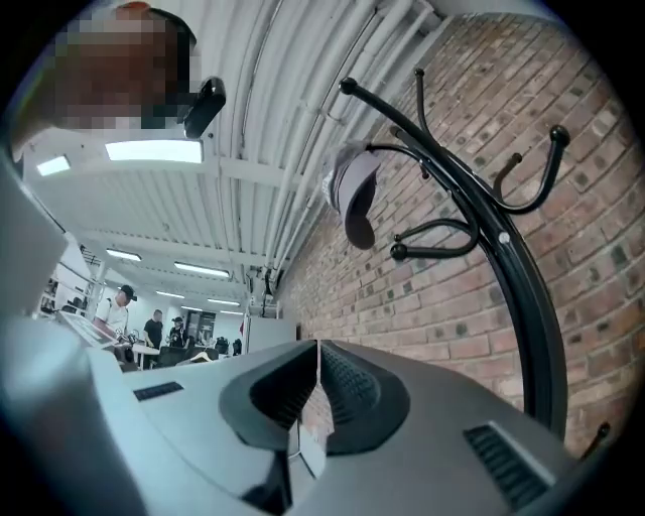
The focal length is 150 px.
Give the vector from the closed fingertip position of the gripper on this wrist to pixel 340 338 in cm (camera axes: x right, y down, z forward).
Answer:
(14.3, 42.9, 81.2)

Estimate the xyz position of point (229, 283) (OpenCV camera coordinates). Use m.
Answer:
(-2.612, 0.608, 4.082)

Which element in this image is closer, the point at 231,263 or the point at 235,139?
the point at 235,139

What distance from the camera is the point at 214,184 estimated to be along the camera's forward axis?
1661mm

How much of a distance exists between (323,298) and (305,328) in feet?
1.61

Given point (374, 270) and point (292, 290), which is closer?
point (374, 270)

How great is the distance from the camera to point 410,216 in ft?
1.89

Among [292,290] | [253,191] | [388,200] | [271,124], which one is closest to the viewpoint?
[388,200]

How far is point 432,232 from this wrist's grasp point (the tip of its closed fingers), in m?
0.58

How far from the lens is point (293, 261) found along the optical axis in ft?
8.49

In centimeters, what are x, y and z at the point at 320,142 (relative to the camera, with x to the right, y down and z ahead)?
(1.6, -92.9, 100.5)

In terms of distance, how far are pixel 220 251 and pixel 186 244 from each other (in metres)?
0.79

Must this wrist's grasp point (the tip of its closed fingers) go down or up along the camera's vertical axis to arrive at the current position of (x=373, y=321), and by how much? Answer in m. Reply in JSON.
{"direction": "down", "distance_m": 0.231}

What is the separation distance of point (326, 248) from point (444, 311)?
1.09 m

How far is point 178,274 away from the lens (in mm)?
3757

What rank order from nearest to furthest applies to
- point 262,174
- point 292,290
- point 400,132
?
point 400,132, point 262,174, point 292,290

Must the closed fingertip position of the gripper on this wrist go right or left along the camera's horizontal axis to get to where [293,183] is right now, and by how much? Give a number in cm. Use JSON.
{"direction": "left", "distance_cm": 26.6}

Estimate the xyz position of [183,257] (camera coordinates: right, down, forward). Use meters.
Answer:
(-3.170, -0.127, 2.915)

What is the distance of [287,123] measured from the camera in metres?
1.15

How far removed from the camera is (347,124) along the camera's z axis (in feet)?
2.94

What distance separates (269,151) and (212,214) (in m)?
1.44

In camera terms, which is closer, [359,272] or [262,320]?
[359,272]

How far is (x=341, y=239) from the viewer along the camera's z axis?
1.13 m

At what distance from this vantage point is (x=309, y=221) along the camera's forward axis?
1887mm

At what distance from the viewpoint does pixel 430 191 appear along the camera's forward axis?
0.49 metres

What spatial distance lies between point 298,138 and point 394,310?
50.78 inches

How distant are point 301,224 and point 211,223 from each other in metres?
1.71
